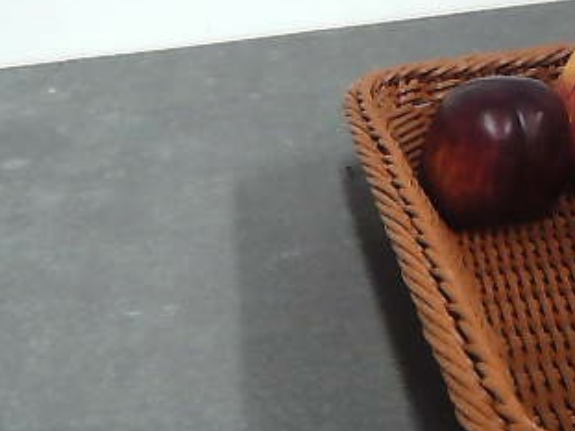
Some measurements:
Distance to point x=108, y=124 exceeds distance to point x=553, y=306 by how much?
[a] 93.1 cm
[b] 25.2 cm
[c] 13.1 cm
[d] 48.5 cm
b

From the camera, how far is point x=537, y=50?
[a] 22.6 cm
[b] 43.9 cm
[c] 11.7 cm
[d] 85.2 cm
b

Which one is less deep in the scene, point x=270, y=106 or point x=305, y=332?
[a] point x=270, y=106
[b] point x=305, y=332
b

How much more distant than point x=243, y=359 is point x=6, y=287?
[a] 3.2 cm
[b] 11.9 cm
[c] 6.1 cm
c

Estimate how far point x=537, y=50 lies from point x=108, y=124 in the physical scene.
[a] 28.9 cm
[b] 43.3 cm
a

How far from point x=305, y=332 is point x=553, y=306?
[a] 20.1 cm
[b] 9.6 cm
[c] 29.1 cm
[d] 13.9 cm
b

